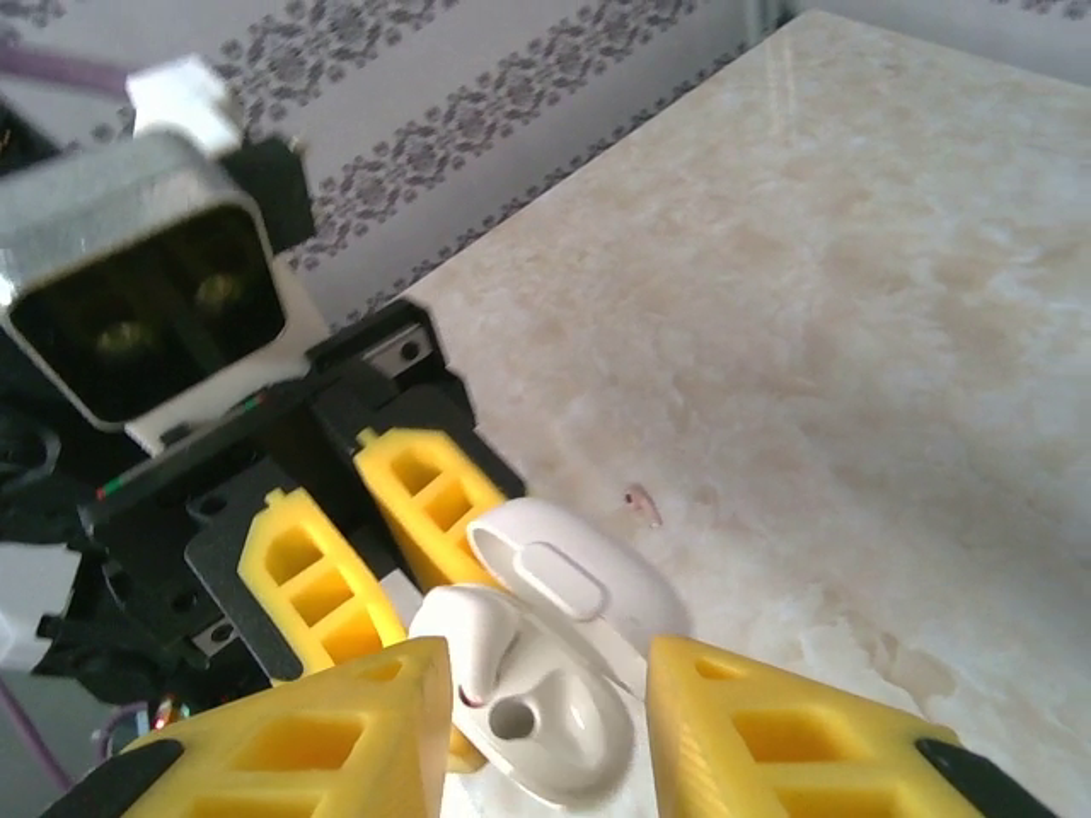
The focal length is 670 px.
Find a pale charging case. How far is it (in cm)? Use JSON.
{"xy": [588, 604], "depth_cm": 10.1}
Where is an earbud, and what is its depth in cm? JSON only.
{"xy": [471, 617], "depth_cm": 11.0}
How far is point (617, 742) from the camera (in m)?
0.106
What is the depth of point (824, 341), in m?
0.468
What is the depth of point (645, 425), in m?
0.479
